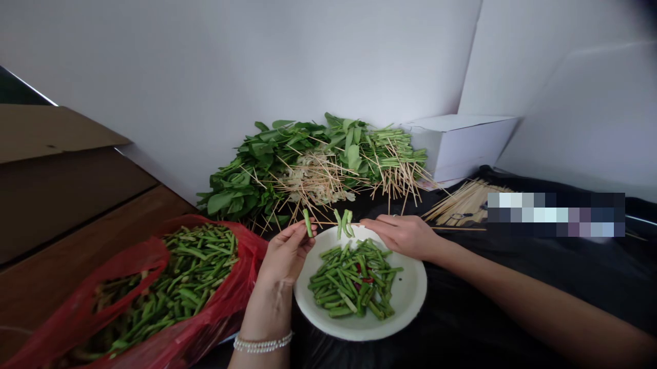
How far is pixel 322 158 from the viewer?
0.55 metres

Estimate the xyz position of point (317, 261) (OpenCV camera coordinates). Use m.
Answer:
(-0.035, 0.205, 0.332)

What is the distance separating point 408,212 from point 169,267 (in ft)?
1.82

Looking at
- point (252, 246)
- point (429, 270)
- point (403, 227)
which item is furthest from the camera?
point (252, 246)

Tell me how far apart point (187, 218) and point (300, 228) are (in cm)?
32.9

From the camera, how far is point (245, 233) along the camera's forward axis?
1.116 feet

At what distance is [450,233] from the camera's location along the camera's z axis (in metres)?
0.32

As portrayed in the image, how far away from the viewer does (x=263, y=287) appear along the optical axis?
213 mm

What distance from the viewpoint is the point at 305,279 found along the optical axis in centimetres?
28.8

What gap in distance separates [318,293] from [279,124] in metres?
0.53

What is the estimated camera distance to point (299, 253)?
28.3 cm

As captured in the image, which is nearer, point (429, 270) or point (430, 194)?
point (429, 270)

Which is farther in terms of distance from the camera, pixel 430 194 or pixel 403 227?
pixel 430 194

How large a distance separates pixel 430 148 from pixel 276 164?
48.7cm

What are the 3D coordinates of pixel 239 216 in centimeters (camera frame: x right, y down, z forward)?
(-28.0, 11.5, 47.2)

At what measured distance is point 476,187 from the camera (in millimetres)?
460

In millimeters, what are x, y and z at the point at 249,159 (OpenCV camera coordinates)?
(-279, -119, 526)

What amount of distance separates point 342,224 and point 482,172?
0.50 metres

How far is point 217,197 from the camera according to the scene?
1.459ft

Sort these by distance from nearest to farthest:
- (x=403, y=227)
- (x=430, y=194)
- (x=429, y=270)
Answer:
(x=403, y=227) < (x=429, y=270) < (x=430, y=194)

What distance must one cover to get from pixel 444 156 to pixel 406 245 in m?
0.39

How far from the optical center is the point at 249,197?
487 mm
